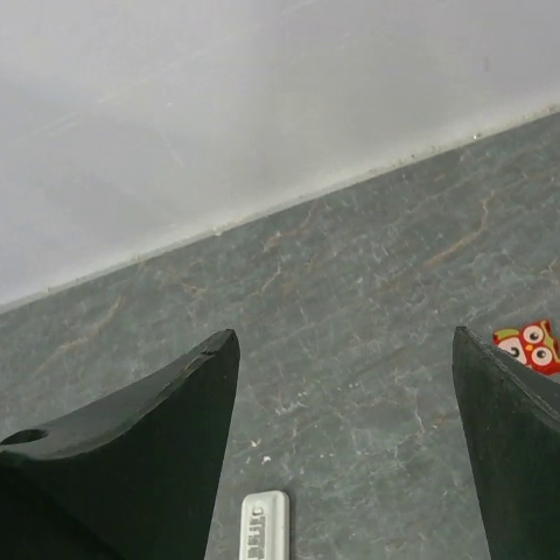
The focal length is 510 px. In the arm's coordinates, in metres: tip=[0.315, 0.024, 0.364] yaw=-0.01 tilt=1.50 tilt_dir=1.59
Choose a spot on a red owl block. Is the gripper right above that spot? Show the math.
Red owl block: at (531, 343)
Spot straight below the gripper: (513, 525)
Offset right in the image ≈ 0.047 m
Offset up in the image ≈ 0.149 m
Image right, in the arm's axes = (cos(yaw), sin(yaw)) = (cos(-0.01), sin(-0.01)) = (1.000, -0.010)
Image up, in the arm's axes = (-sin(yaw), cos(yaw)) = (0.010, 1.000)
Move = offset right × image right + offset up × image up = 0.047 × (1.000, -0.010) + 0.149 × (0.010, 1.000) = (0.048, 0.149) m
Target = tip + move = (0.315, 0.024) + (0.048, 0.149) = (0.363, 0.173) m
Length of the move = √(0.048² + 0.149²) = 0.157 m
Lined up (within 0.02 m)? 0.157 ≥ 0.02, so no
